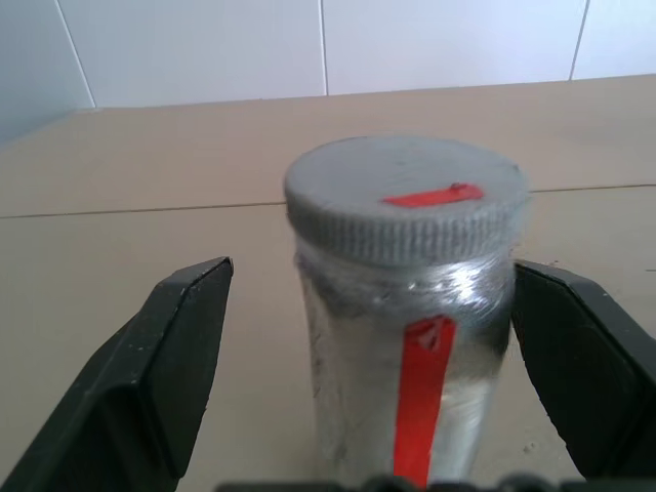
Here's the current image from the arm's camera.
Of the spot at (439, 178) and the spot at (574, 30), the more remote from the camera is the spot at (574, 30).
Along the camera's viewing axis, the jar at (411, 339) is 70 millimeters out.
In this image, the depth of the spot at (416, 356) is roughly 72 millimeters.
The distance from the jar at (411, 339) to the spot at (574, 30) is 717 millimeters.
